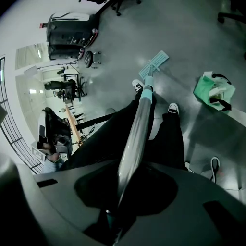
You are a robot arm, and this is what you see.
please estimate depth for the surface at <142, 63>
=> Maybe 0.670 m.
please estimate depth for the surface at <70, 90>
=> Maybe 1.718 m.
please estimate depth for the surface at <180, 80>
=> Maybe 0.486 m.
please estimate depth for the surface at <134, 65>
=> Maybe 0.751 m.
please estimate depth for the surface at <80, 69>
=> Maybe 1.984 m.
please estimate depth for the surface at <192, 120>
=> Maybe 0.519 m.
